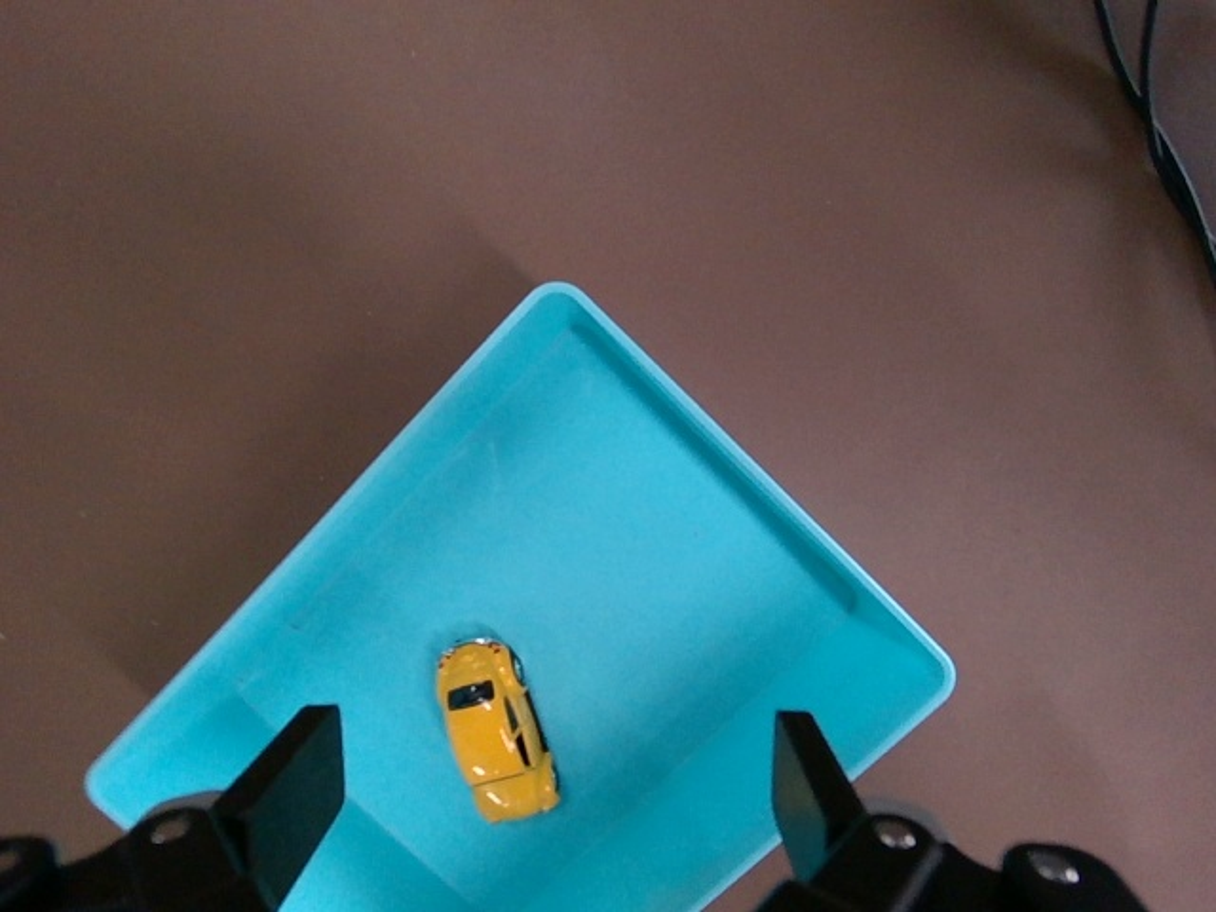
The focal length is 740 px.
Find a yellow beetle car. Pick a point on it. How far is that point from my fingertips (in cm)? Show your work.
Where the fingertips would meet: at (564, 726), depth: about 16.4 cm
Yellow beetle car: at (500, 749), depth: about 39.4 cm
Forward = object depth - fingertip depth = 39.4 - 16.4 = 23.0 cm
Right of the fingertips: about -4.9 cm
Down from the fingertips: about 9.7 cm
Distance = sqrt(forward^2 + right^2 + down^2) = sqrt(23.0^2 + (-4.9)^2 + 9.7^2) = 25.4 cm
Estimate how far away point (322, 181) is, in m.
0.385
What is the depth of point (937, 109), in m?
0.372
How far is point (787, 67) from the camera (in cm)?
37.1
